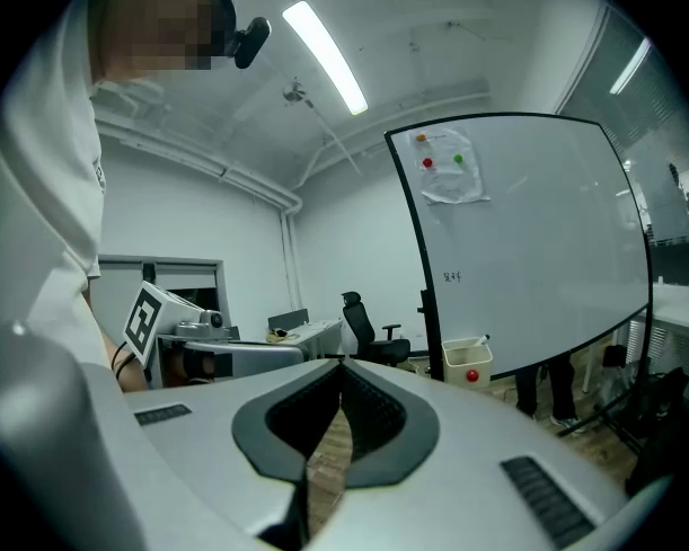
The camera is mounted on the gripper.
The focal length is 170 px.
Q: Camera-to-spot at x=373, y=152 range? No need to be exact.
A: It's roughly 249 centimetres from the lens.
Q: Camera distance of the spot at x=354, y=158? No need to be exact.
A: Its depth is about 262 centimetres.
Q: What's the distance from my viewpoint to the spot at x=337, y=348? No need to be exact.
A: 280 centimetres from the camera.
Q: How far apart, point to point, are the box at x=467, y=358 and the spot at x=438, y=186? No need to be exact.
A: About 51 centimetres.
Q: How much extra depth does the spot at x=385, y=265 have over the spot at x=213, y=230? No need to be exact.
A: That's about 66 centimetres.
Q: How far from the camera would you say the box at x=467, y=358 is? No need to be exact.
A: 38 centimetres.
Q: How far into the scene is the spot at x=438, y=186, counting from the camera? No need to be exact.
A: Close to 45 centimetres.
